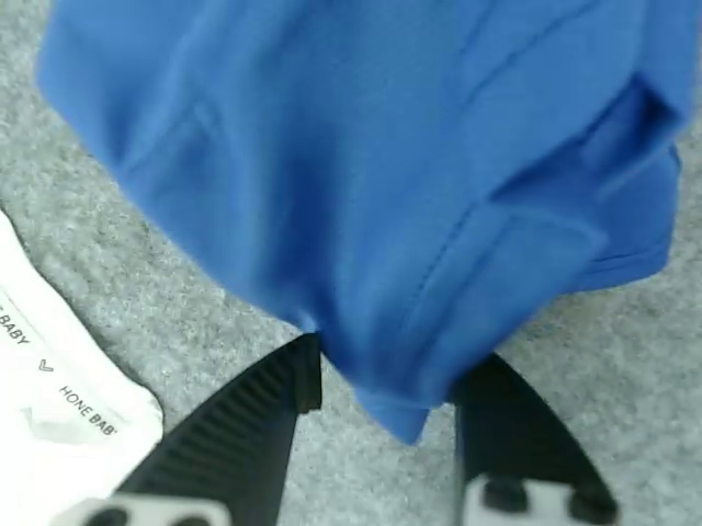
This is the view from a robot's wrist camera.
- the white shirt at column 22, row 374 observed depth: 18.1 centimetres.
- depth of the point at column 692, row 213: 16.0 centimetres.
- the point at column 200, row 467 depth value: 8.6 centimetres.
